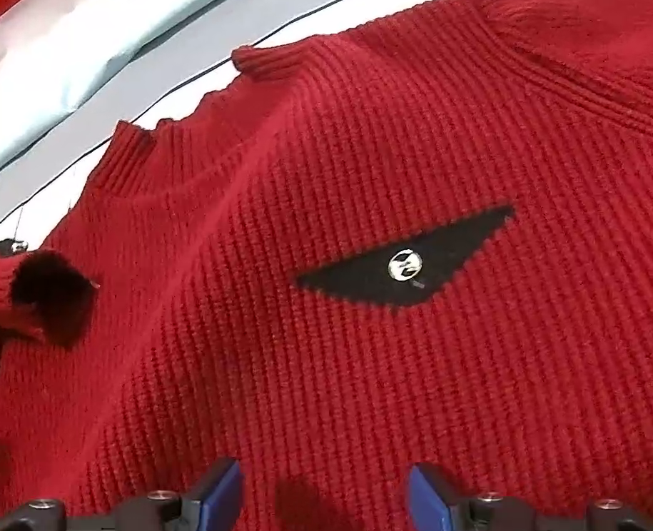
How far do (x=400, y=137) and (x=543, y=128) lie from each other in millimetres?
60

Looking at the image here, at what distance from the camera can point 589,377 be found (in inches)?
5.84

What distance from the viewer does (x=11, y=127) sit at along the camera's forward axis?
50.2 centimetres

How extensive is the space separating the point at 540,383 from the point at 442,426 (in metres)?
0.034

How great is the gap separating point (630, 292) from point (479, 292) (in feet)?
0.172

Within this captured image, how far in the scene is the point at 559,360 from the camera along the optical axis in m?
0.155

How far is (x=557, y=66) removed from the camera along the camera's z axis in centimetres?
21.3

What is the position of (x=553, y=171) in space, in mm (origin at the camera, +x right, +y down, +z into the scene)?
(86, -38, 190)

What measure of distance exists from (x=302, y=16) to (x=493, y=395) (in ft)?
1.026

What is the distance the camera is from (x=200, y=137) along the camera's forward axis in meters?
0.276

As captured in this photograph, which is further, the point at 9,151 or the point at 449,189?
the point at 9,151

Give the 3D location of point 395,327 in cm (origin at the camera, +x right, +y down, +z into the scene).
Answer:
(2.3, 2.1, 18.1)

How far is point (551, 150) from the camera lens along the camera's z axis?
19.5 centimetres

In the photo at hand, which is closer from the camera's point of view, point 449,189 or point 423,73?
point 449,189

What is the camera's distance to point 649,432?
0.132 m

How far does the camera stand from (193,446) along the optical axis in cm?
15.7

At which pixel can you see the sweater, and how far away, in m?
(438, 297), 0.181 m

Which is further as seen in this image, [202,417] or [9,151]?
[9,151]
